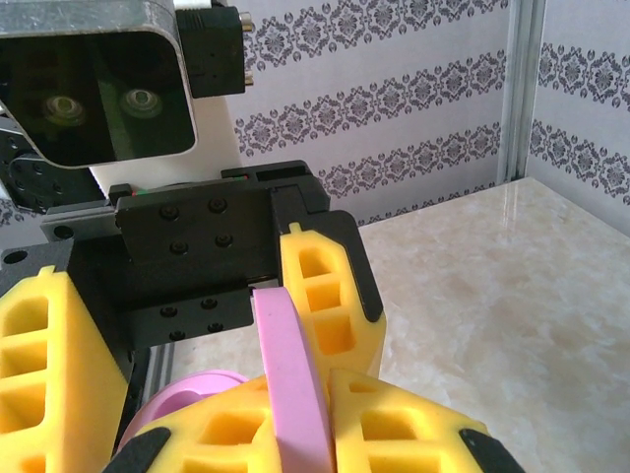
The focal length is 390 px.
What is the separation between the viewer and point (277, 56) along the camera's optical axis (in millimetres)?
617

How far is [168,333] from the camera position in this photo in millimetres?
158

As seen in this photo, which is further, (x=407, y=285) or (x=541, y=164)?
(x=541, y=164)

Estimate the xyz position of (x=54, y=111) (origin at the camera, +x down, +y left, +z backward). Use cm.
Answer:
(-3.2, 6.6, -9.7)

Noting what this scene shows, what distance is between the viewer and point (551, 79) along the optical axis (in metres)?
0.659

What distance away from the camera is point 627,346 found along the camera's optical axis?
0.440 meters

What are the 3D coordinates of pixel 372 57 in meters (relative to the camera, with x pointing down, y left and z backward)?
(-0.307, -0.096, -0.647)

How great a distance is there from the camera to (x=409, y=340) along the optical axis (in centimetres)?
51.1

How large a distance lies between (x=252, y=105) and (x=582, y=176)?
571 mm

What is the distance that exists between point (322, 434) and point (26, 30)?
0.100 meters

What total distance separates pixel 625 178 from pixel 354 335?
658 millimetres

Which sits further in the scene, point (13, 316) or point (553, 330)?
point (553, 330)

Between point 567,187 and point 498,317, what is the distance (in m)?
0.339

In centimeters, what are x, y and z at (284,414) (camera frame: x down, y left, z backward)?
(2.8, 0.5, -6.1)

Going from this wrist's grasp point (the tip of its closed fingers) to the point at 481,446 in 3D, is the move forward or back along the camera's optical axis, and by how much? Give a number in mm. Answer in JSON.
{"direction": "back", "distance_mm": 35}

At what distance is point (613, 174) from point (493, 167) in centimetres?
24.4

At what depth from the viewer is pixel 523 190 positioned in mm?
729

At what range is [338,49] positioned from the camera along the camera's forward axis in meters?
0.630

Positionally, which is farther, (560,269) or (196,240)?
(560,269)

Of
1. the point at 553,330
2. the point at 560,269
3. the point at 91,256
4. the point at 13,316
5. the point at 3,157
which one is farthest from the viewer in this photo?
the point at 560,269

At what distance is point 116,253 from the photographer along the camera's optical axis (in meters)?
0.142

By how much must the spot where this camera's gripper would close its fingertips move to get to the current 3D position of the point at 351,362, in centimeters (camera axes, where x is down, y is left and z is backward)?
(-0.3, -0.9, -1.0)

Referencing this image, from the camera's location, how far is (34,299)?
110 mm

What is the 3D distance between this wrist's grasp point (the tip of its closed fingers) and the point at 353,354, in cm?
1.6

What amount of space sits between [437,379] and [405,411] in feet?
1.409

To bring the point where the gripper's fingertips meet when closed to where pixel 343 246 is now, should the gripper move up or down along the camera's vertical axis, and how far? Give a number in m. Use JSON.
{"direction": "up", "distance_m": 0.033}

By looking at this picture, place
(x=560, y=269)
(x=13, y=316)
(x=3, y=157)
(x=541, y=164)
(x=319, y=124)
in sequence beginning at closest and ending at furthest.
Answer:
1. (x=13, y=316)
2. (x=3, y=157)
3. (x=560, y=269)
4. (x=319, y=124)
5. (x=541, y=164)
